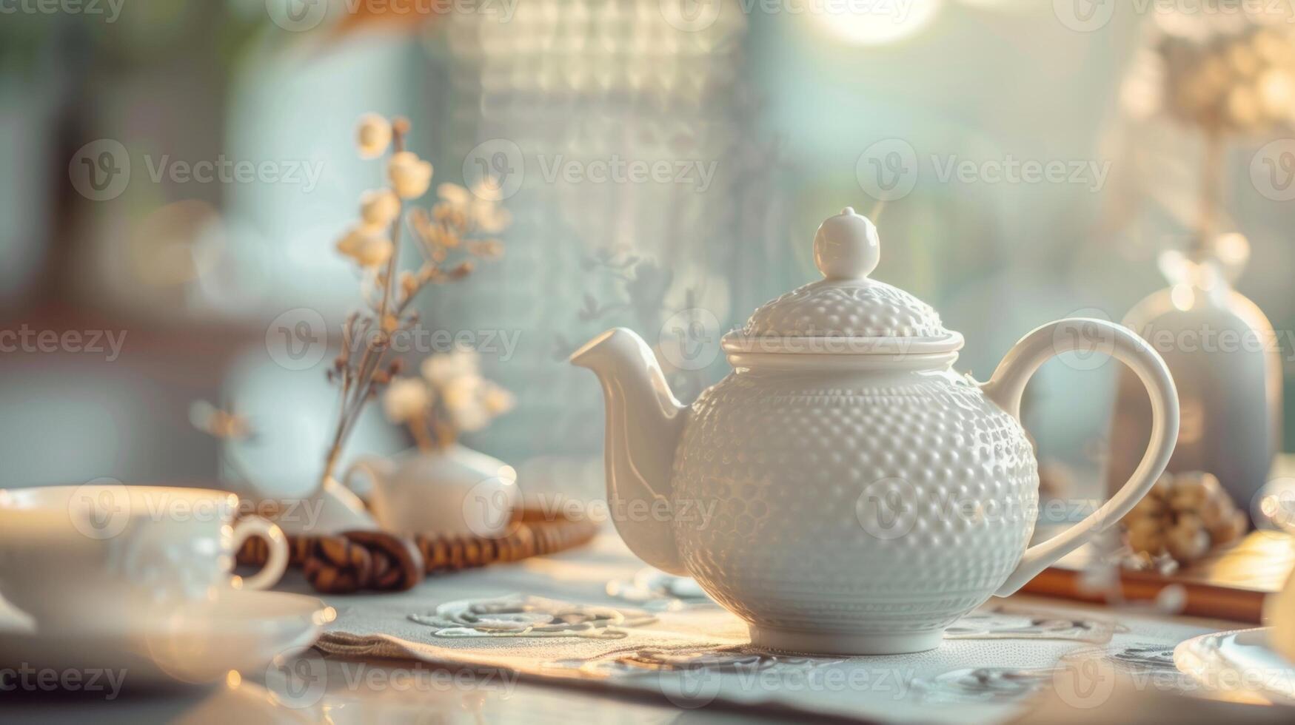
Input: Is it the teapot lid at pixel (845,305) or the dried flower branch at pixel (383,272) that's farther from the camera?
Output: The dried flower branch.
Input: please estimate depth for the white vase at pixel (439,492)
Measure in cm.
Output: 99.1 centimeters.
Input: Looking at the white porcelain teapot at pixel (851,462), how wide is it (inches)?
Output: 8.6 inches.
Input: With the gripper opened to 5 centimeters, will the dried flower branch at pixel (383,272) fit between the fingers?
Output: No.
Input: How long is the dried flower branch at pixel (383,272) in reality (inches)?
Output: 7.4 inches.
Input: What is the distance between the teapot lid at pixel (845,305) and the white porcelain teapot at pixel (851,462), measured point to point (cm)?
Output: 6.5 centimeters.
